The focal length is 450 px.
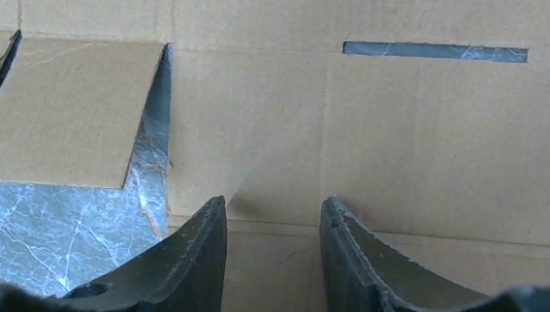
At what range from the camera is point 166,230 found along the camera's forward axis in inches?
6.37

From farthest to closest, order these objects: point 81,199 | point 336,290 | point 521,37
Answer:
point 81,199 > point 521,37 > point 336,290

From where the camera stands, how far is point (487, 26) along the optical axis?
141 millimetres

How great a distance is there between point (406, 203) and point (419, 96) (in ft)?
0.12

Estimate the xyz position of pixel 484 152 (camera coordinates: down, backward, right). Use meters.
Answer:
(-0.001, -0.143, 0.068)

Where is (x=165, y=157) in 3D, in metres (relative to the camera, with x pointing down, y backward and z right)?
(0.001, -0.160, -0.039)

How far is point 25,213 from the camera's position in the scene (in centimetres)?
16.9

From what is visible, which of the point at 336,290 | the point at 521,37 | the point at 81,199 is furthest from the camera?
the point at 81,199

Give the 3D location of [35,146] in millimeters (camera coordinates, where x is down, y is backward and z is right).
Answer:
(-3, -140, -75)

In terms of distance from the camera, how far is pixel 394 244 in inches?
5.85

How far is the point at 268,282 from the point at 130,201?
0.190 ft

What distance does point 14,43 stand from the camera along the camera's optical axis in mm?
164

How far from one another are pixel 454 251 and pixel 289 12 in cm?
9.6

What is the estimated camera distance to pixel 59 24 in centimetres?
16.1

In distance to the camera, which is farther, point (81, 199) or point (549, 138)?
point (81, 199)

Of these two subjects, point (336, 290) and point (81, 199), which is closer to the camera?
point (336, 290)

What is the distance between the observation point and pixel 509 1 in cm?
14.0

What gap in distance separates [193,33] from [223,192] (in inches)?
2.20

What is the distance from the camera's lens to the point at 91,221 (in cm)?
16.6

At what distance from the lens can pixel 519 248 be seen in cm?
14.3

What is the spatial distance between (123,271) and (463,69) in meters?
0.12

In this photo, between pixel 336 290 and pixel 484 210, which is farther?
pixel 484 210
